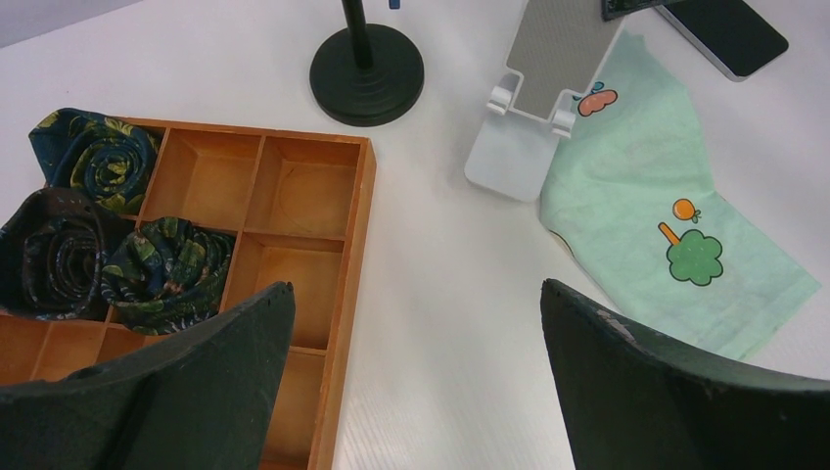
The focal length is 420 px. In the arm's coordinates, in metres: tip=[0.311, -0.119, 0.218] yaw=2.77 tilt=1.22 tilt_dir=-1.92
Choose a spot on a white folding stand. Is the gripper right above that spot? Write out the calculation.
White folding stand: pixel (563, 41)
Spot straight below the gripper: (431, 344)
Gap right in the image ≈ 0.093 m
Gap up in the image ≈ 0.182 m
Image right, in the arm's axes = (cos(yaw), sin(yaw)) = (cos(2.77), sin(2.77)) = (-0.932, 0.363)
Image up, in the arm's axes = (-sin(yaw), cos(yaw)) = (-0.363, -0.932)
Move = gap right × image right + gap up × image up = 0.093 × (-0.932, 0.363) + 0.182 × (-0.363, -0.932) = (-0.153, -0.136) m
Target = tip + move = (0.311, -0.119) + (-0.153, -0.136) = (0.158, -0.255) m
Length of the move = √((-0.153)² + (-0.136)²) = 0.205 m
Lined up (within 0.02 m)? 0.205 ≥ 0.02, so no
